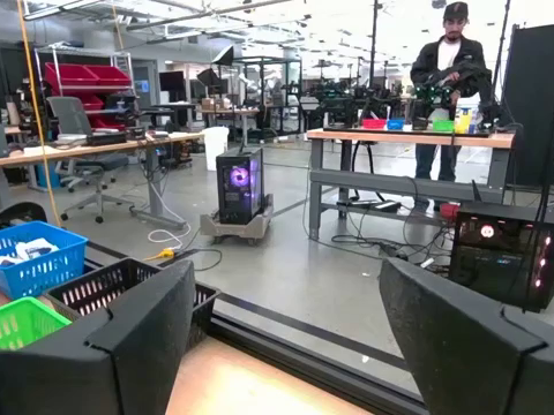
depth to pixel (55, 81) ... 11.5 ft
pixel (94, 293) distance from lens ... 1.4 ft
lens-to-pixel (353, 104) distance ... 8.2 ft
pixel (426, 195)/pixel (283, 73) farther from lens ... pixel (283, 73)
line length pixel (426, 195) to pixel (384, 46) ... 9.4 ft
camera-to-pixel (384, 46) distance ... 14.6 ft
